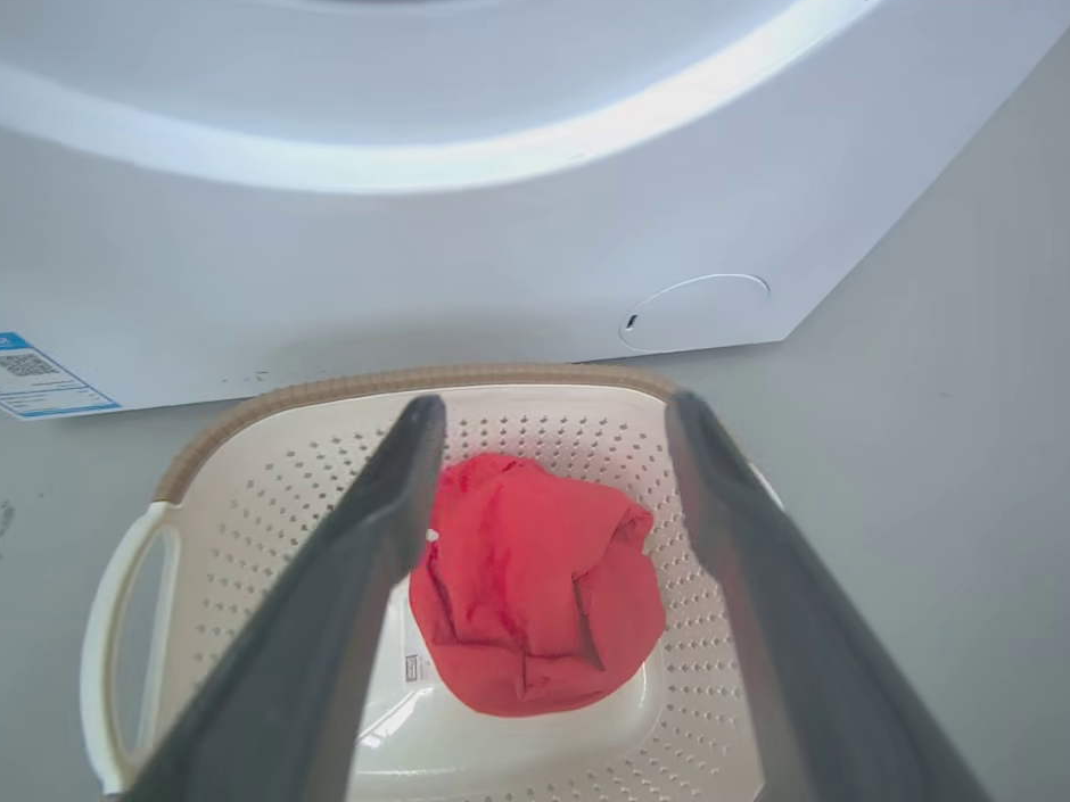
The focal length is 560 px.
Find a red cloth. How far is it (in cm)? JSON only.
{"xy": [533, 581], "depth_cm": 32.5}
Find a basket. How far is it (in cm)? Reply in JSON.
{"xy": [655, 746], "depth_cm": 33.7}
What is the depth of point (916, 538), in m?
0.456
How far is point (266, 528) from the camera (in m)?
0.350
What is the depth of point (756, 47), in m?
0.242
